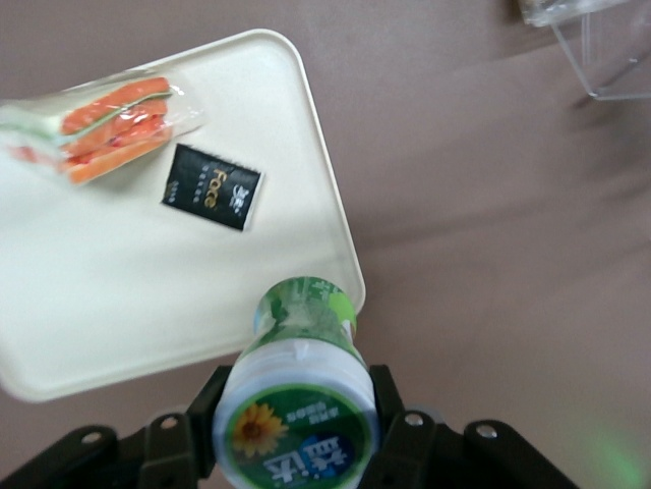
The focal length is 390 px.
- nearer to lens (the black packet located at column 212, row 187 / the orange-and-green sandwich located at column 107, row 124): the orange-and-green sandwich
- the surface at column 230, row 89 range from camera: 328 millimeters
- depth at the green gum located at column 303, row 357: 117 millimeters
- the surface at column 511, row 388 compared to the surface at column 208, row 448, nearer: the surface at column 208, row 448
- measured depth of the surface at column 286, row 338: 125 millimeters
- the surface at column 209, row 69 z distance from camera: 324 millimeters
